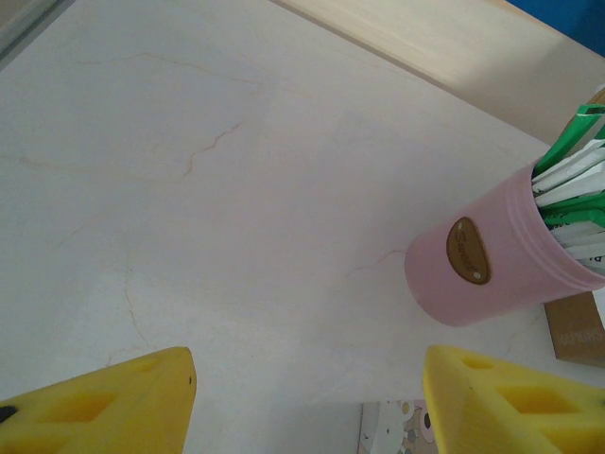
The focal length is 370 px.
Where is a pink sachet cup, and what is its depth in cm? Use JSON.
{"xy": [492, 260], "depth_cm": 28.4}
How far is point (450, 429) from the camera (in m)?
0.08
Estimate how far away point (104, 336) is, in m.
0.27
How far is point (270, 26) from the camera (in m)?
0.47
